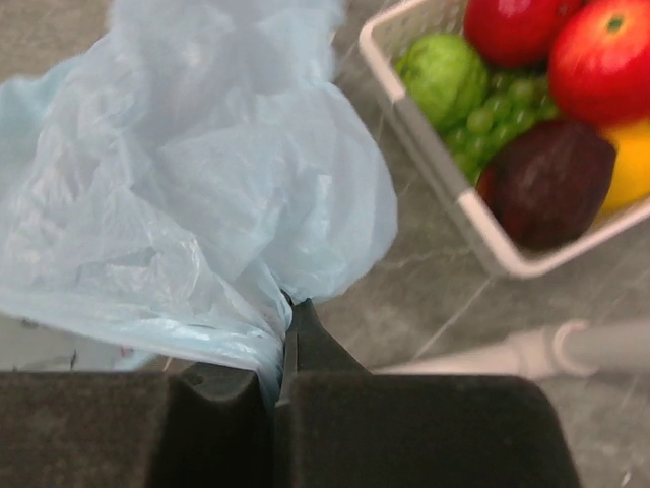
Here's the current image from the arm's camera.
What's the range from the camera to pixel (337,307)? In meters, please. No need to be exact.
It's 0.35 meters away.
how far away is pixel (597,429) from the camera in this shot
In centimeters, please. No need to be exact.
It's about 32 centimeters away.
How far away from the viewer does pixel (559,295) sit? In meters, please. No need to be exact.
The camera is 0.34 meters from pixel (559,295).
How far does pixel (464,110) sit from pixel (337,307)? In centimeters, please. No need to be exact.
That's roughly 18 centimeters.
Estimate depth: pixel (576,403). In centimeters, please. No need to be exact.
33 centimeters.
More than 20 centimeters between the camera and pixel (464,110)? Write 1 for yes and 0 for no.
1
